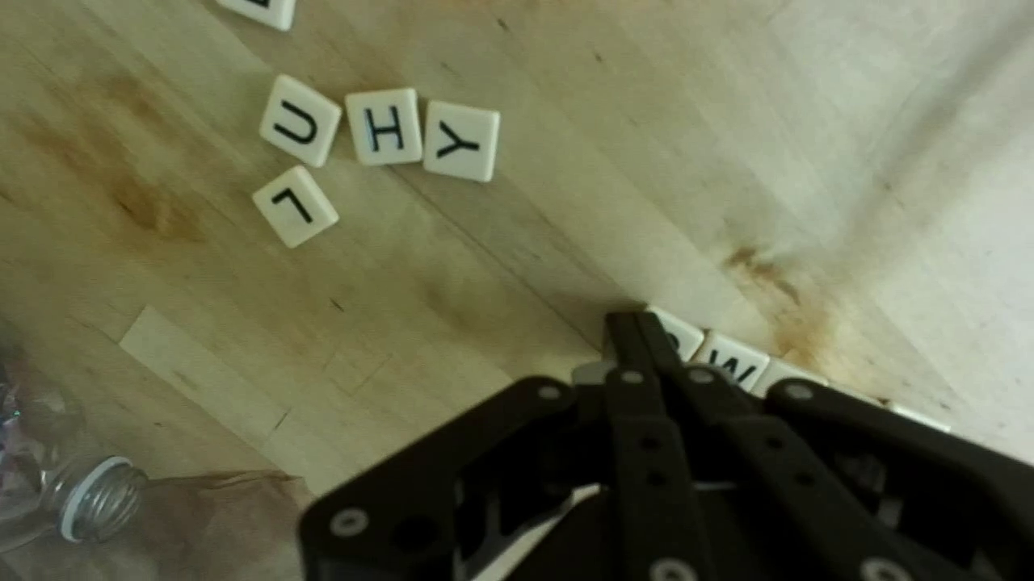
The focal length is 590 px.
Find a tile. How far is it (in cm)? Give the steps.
Location: (461, 131)
Endpoints: (425, 135), (496, 147)
Apparent span = sqrt((496 - 425)^2 + (147 - 135)^2) = 72 px
True span ≈ 1.9 cm
Distance = focal length * true span / apparent span = 590 * 1.9 / 72 = 15.6 cm
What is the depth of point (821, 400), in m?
0.116
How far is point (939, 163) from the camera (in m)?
0.145
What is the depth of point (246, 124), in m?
0.167
